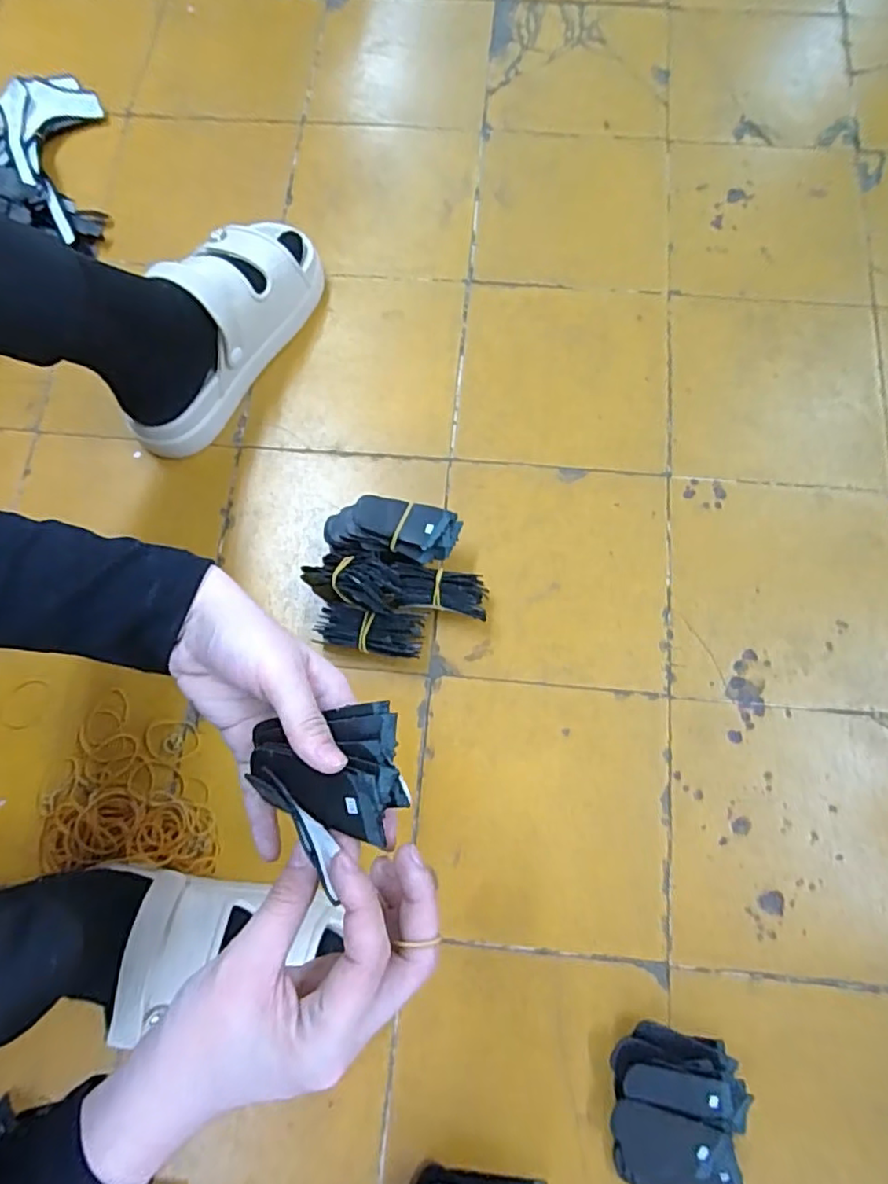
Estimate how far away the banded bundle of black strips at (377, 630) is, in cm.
51.6
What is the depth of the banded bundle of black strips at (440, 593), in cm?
51.9
